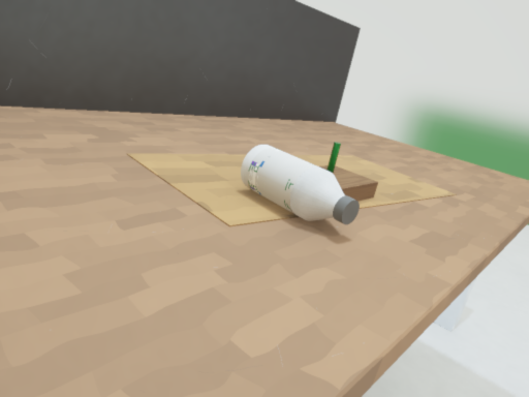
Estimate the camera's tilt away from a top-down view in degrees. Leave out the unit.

72

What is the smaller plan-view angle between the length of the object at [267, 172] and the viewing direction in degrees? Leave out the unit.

45

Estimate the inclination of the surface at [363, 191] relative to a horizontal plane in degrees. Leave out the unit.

90

